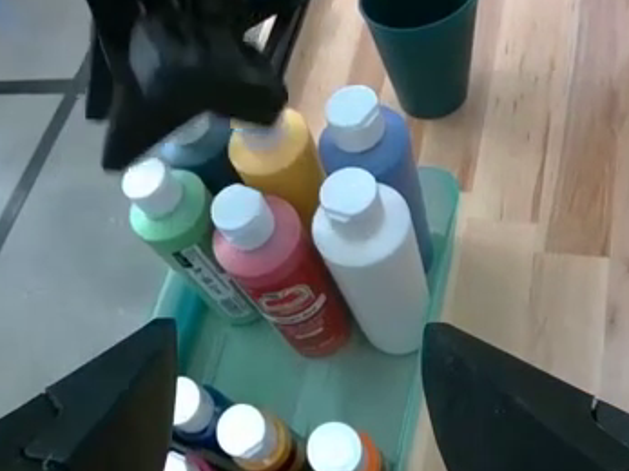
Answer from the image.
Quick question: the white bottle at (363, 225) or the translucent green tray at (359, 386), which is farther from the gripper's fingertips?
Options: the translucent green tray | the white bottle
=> the translucent green tray
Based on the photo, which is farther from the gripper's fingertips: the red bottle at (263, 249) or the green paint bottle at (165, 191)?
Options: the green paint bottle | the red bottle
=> the green paint bottle
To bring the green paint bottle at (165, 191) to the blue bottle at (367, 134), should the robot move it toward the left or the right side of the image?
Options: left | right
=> right
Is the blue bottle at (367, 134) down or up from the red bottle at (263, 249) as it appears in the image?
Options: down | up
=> up
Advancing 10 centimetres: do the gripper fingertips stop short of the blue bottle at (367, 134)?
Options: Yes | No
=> Yes
